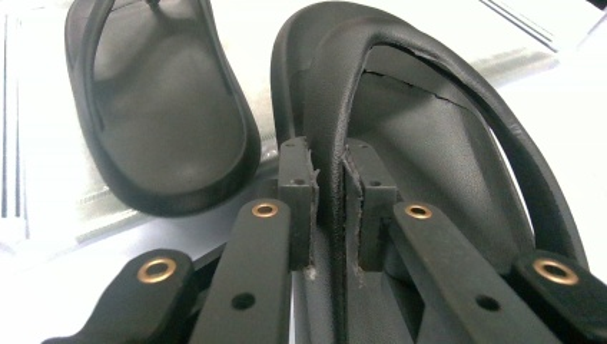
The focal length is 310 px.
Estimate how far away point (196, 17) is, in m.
0.244
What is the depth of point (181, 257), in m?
0.064
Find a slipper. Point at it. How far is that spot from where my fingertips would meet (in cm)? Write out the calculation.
Where the fingertips would meet: pixel (331, 177), depth ≈ 11.2 cm
Slipper: pixel (168, 122), depth ≈ 18.1 cm
Forward = object depth − fingertip depth = 18.1 − 11.2 = 6.9 cm
Right of the fingertips ≈ -8.9 cm
Down from the fingertips ≈ -3.1 cm
Total distance = √(forward² + right² + down²) = √(6.9² + (-8.9)² + (-3.1)²) = 11.7 cm
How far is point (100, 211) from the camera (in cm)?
17.7
